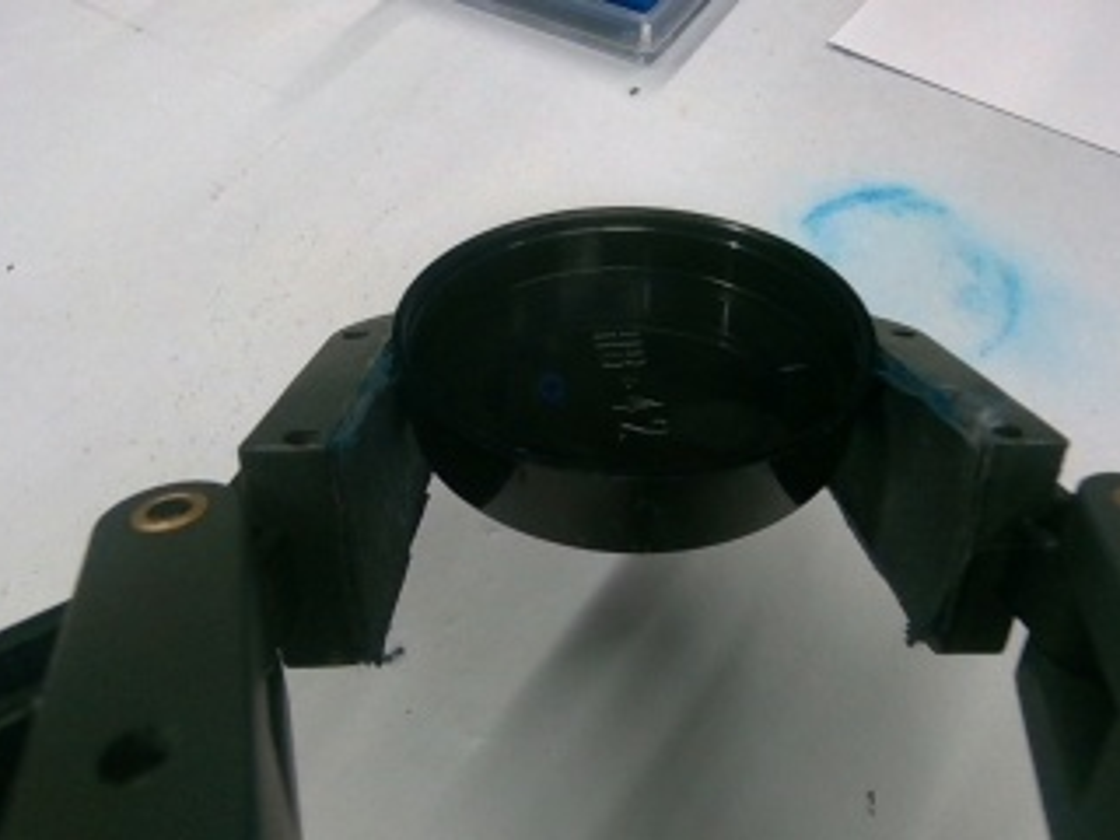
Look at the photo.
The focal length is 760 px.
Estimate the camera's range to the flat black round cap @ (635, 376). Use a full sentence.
The z-distance from the camera to the flat black round cap @ (635, 376) is 0.096m.
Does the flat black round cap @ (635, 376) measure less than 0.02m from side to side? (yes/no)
no
